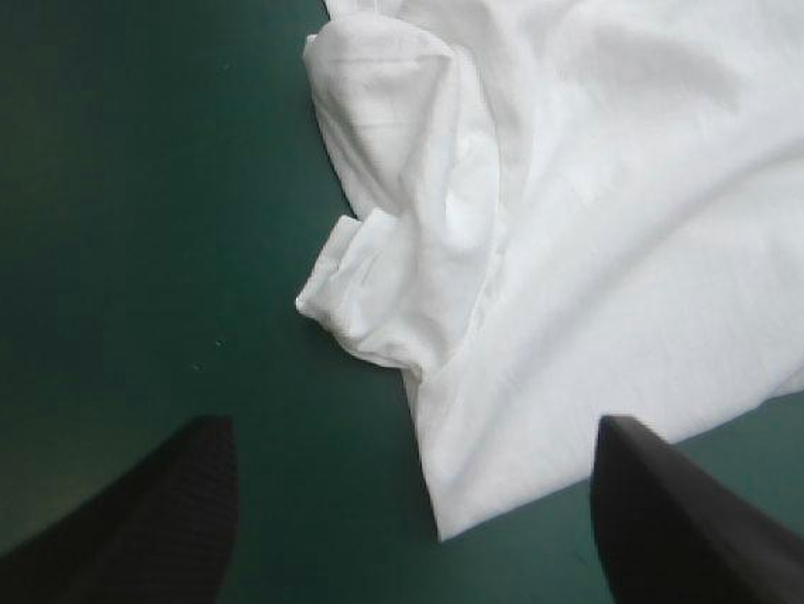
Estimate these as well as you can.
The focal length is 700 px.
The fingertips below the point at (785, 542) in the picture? No.
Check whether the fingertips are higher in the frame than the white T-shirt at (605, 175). No.
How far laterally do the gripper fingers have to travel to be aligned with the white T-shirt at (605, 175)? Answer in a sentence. Lining my fingers up with the white T-shirt takes a sideways move of 8.7 cm to the right.
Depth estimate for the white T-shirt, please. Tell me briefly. The depth of the white T-shirt is 31.4 cm.
